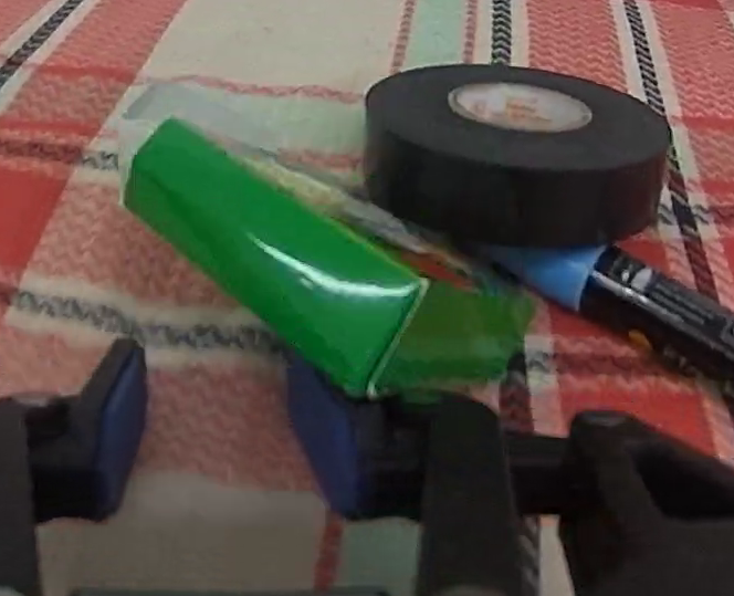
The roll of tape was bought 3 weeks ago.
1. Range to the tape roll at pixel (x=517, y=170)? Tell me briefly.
Measured from the camera, the tape roll at pixel (x=517, y=170) is 165 mm away.
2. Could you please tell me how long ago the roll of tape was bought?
The roll of tape was bought 3 weeks ago.
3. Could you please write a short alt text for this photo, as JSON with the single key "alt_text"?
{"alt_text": "A shiny green wrapped item, a roll of tape and a marker on a patterned cloth, with dark gripper fingers in front."}
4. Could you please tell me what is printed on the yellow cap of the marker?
The marker's visible end section is actually blue rather than yellow, and I can't see any print on it.
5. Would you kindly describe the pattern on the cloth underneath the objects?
The cloth has a plaid pattern of crossing bands and stripes, with a zigzag weave.
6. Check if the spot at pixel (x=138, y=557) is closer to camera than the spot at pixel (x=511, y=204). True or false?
True.
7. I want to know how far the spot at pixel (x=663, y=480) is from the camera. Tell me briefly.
The range from the camera to the spot at pixel (x=663, y=480) is 87 mm.
